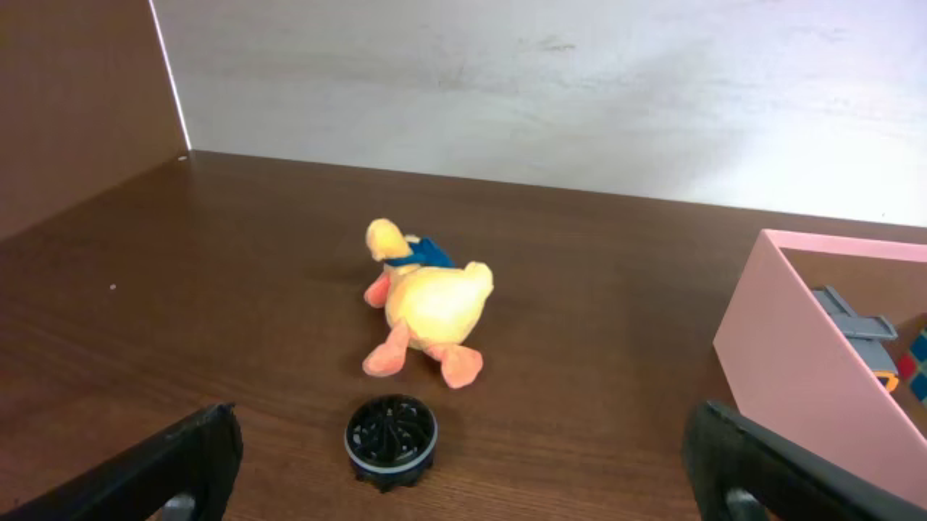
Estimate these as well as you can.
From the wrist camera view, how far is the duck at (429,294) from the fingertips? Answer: 22.9 centimetres in a straight line.
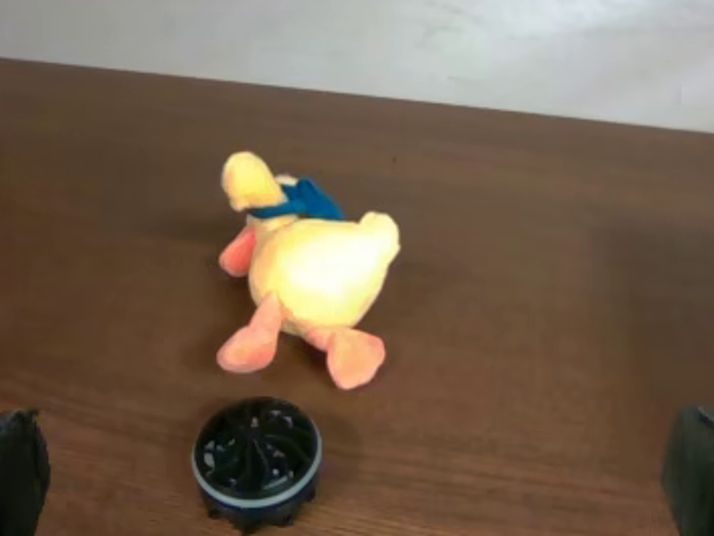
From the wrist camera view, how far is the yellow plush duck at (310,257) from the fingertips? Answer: 22.9 centimetres in a straight line.
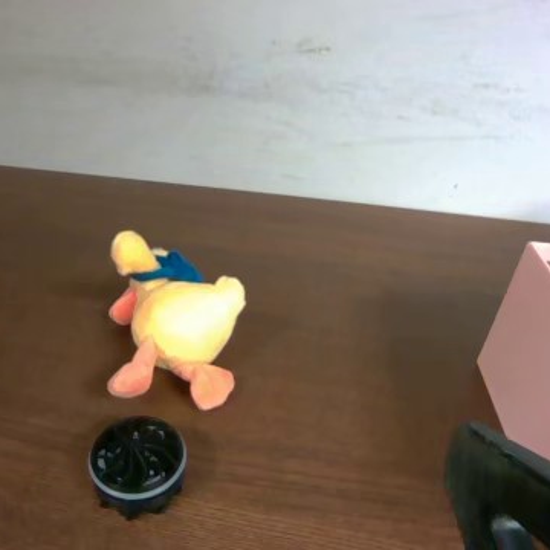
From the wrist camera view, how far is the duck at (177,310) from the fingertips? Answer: 22.9 centimetres in a straight line.
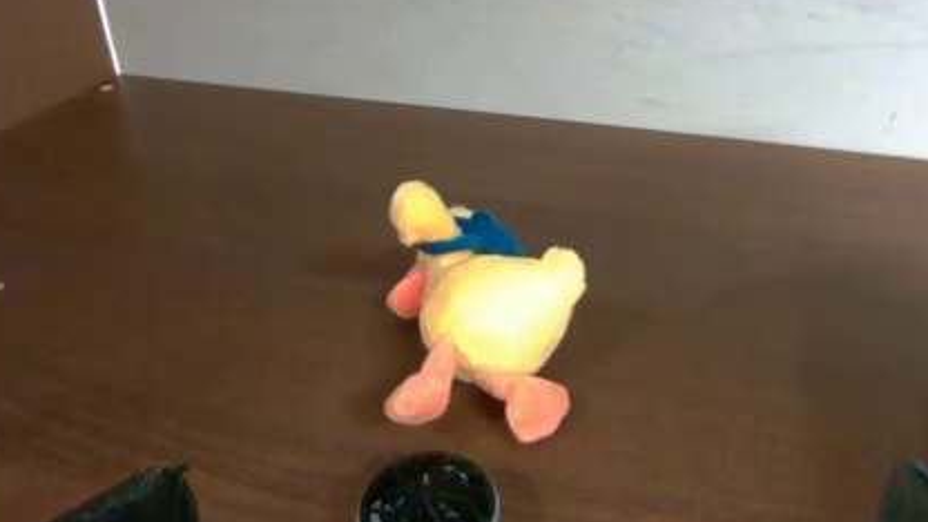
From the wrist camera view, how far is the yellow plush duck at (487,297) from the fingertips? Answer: 22.9 centimetres in a straight line.
